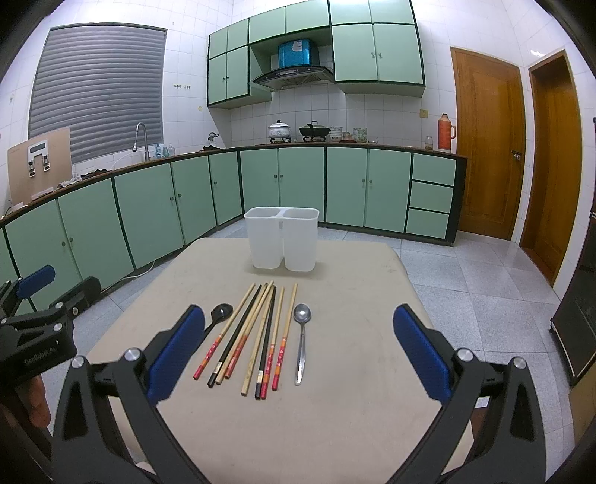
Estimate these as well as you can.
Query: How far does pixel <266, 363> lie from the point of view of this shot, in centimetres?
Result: 27.8cm
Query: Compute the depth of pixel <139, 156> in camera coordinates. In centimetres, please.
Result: 165.3cm
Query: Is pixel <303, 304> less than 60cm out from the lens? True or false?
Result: True
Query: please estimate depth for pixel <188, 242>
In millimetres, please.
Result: 1785mm
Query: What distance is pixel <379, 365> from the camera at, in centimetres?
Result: 26.7cm
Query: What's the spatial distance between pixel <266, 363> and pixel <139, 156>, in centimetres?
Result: 224.2cm
